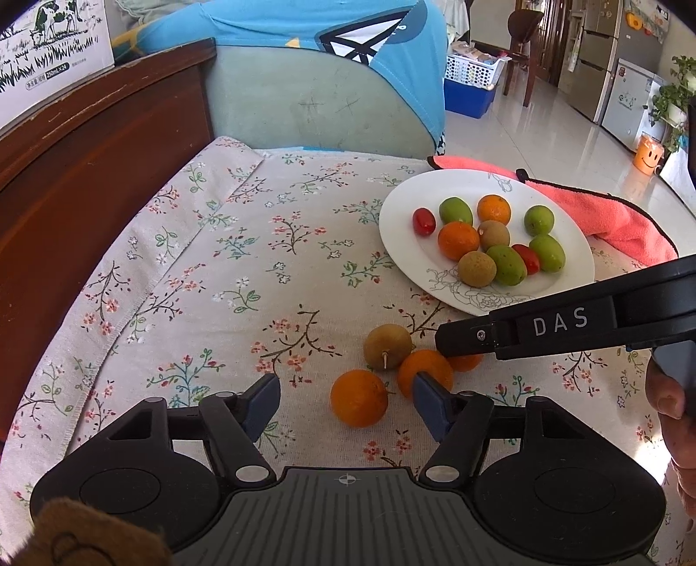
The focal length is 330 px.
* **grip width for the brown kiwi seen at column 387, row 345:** 1.2 in
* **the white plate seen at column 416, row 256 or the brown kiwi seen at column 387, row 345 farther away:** The white plate
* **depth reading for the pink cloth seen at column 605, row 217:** 10.7 in
